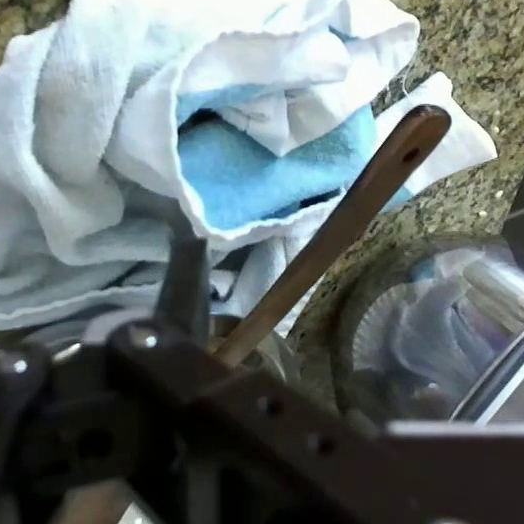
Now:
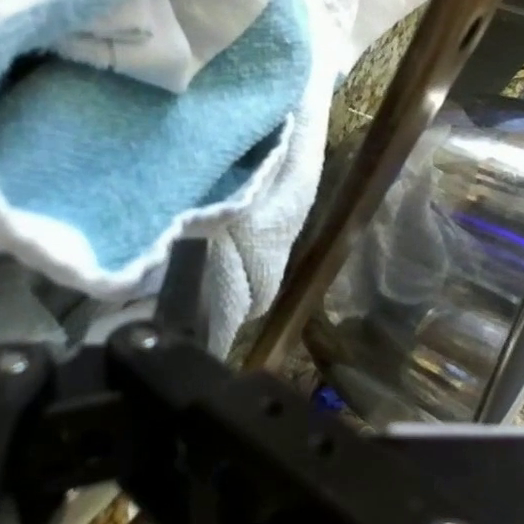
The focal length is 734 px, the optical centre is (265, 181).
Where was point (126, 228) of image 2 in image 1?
[222, 213]
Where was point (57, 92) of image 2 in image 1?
[215, 134]
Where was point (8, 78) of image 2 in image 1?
[194, 118]
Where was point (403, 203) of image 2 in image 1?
[428, 293]
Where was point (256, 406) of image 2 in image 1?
on the gripper
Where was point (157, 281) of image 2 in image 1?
[232, 244]
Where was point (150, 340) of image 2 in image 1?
on the gripper
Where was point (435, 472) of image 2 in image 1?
on the gripper
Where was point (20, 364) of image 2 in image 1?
on the gripper
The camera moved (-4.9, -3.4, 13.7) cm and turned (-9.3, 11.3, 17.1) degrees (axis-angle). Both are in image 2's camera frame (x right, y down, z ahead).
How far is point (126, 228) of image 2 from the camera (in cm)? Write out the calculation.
Match in image 1: (222, 213)
Lens distortion: small
With the camera's turn undone = (222, 213) rotated by (9.3, -11.3, -17.1) degrees = (68, 128)
Shift in y = 128 - 228 = -100 px
Pixels from centre = 128 - 181 = -53 px
Depth = (focal length * move down - pixels from centre * move ahead) / shift = (734 * (-3.4) - (-53) * 13.7) / (-100) = (-2495.6 - (-726.1)) / (-100) = -1769.5 / (-100) = 17.7 cm
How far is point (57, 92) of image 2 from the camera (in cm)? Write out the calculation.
Match in image 1: (215, 134)
Lens distortion: small
With the camera's turn undone = (215, 134) rotated by (9.3, -11.3, -17.1) degrees = (34, 50)
Shift in y = 50 - 92 = -42 px
Pixels from centre = 50 - 181 = -131 px
Depth = (focal length * move down - pixels from centre * move ahead) / shift = (734 * (-3.4) - (-131) * 13.7) / (-42) = (-2495.6 - (-1794.7)) / (-42) = -700.9 / (-42) = 16.7 cm
